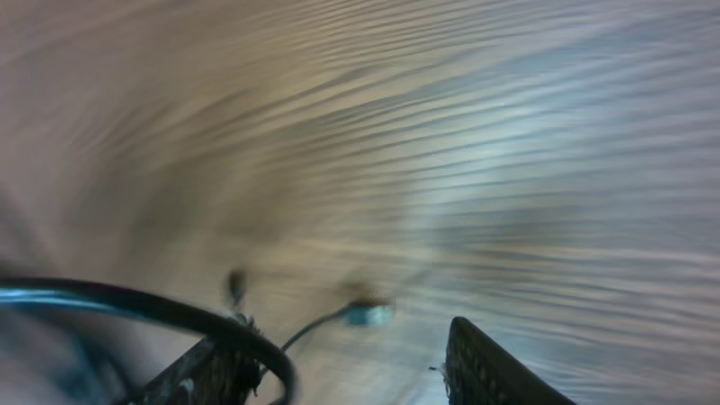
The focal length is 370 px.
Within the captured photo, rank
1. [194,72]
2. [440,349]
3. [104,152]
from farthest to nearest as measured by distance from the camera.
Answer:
[104,152], [194,72], [440,349]

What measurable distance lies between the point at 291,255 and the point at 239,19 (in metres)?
0.194

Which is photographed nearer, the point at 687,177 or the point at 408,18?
the point at 687,177

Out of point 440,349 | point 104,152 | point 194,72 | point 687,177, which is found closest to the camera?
point 687,177

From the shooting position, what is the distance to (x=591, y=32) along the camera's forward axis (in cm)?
19.8

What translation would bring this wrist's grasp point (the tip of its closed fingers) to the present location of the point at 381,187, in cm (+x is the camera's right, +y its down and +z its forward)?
(1.7, -4.4, 15.3)

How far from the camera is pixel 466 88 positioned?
225mm

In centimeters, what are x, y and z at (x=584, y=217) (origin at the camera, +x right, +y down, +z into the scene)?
(12.6, 0.9, 20.2)

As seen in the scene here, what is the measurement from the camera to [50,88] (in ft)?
1.308

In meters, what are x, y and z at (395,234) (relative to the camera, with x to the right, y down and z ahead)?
(0.026, 0.023, 0.245)

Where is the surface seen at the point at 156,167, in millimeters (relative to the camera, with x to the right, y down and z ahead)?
(-184, -31, 334)

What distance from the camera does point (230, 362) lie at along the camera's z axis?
70 mm

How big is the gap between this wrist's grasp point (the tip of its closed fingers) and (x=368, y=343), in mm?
174

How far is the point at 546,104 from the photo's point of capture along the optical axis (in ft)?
0.681

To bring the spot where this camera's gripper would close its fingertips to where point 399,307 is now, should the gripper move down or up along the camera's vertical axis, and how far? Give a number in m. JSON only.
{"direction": "down", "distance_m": 0.037}

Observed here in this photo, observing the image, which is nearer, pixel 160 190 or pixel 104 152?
pixel 160 190

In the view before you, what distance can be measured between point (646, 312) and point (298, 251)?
21.6 cm

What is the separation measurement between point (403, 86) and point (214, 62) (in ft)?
0.549

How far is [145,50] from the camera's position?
0.337m

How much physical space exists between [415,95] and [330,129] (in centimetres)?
6.5

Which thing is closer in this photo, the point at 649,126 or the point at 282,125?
the point at 649,126

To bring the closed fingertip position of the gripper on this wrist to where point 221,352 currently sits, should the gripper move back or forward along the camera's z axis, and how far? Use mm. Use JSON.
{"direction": "back", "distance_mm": 24}

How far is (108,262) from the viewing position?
1.201ft

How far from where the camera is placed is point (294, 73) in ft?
0.896

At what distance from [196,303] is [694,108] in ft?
1.200

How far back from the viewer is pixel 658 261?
18.9 centimetres

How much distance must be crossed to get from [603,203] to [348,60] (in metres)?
0.182
